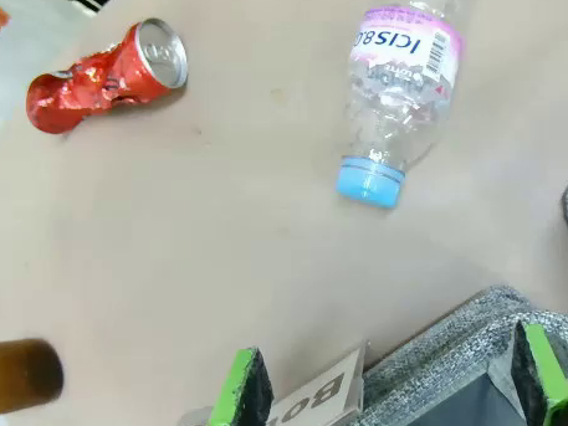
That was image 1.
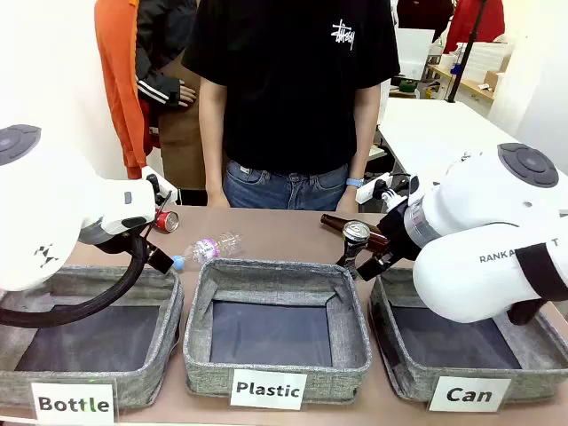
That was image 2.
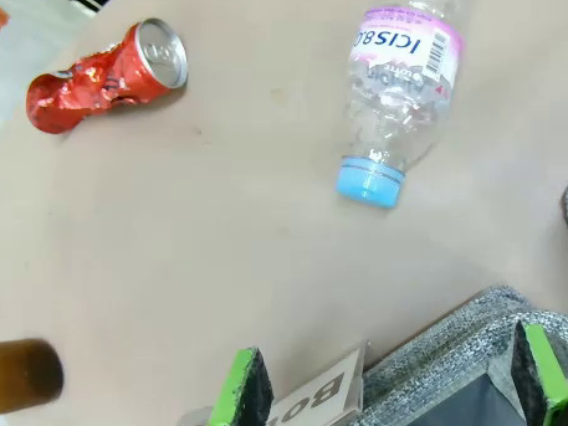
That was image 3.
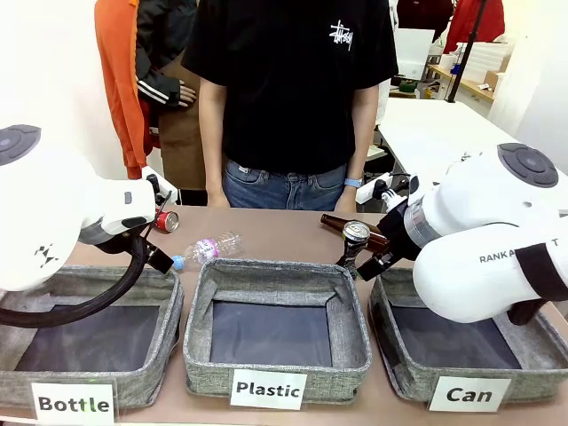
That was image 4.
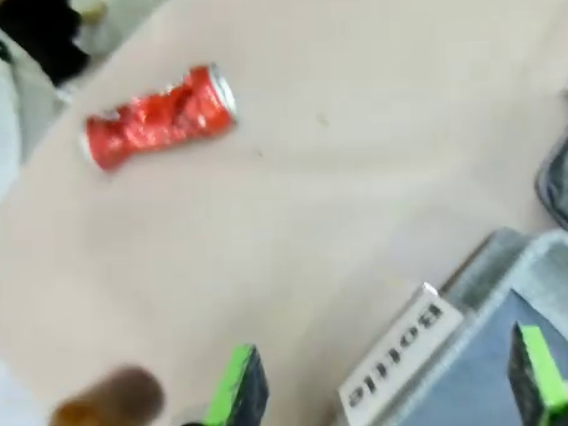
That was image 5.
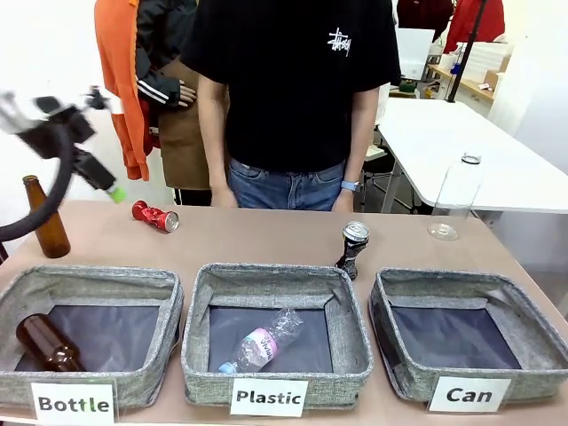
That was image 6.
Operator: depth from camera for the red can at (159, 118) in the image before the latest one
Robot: The depth at the red can at (159, 118) in the image before the latest one is 338 mm.
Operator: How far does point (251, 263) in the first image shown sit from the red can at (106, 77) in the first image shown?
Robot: The vector from the red can at (106, 77) in the first image shown to point (251, 263) in the first image shown has a length of 157 mm.
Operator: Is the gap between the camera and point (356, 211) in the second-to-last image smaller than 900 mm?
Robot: Yes.
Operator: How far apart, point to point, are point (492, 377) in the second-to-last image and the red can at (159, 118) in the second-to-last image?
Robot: Point (492, 377) in the second-to-last image and the red can at (159, 118) in the second-to-last image are 341 mm apart.
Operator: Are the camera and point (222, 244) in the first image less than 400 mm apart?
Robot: Yes.
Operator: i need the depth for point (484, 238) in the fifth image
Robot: From the look of it, point (484, 238) in the fifth image is 345 mm from the camera.
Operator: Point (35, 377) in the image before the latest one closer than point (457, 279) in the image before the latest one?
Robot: No.
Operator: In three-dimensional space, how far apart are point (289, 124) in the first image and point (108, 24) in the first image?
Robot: The real-world distance between point (289, 124) in the first image and point (108, 24) in the first image is approximately 199 mm.
